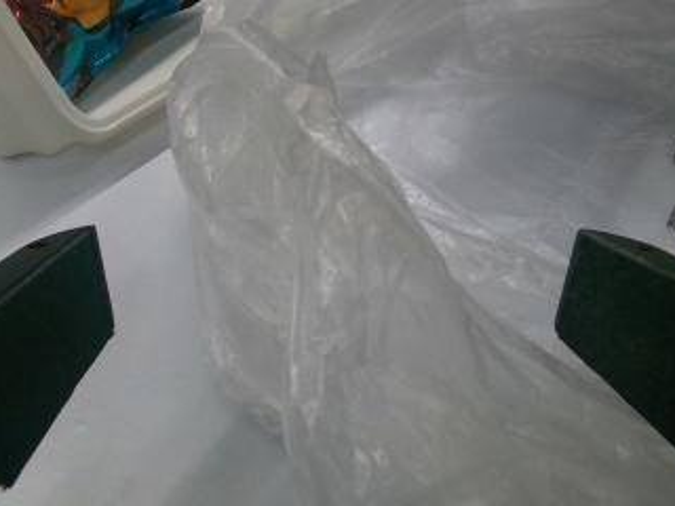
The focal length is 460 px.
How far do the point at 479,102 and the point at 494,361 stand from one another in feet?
0.53

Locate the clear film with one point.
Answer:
(319, 262)

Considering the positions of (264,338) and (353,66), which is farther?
(353,66)

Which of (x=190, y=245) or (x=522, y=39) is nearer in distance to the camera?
(x=190, y=245)

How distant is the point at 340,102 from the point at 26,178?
15.5 cm

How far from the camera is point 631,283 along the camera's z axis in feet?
0.26

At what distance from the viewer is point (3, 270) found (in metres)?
0.07

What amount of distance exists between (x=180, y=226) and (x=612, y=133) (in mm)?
216

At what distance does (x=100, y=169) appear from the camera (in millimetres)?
203

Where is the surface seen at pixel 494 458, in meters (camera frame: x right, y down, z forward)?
(0.036, 0.048, 0.109)

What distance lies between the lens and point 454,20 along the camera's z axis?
0.890 feet

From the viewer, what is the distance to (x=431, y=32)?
0.882ft

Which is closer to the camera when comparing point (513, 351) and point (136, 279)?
point (513, 351)

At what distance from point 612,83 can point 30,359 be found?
30.3 cm

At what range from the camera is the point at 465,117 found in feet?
0.79

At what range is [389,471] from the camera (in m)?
0.10

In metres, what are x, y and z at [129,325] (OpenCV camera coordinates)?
(-0.074, 0.026, 0.157)

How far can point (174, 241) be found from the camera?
181 millimetres
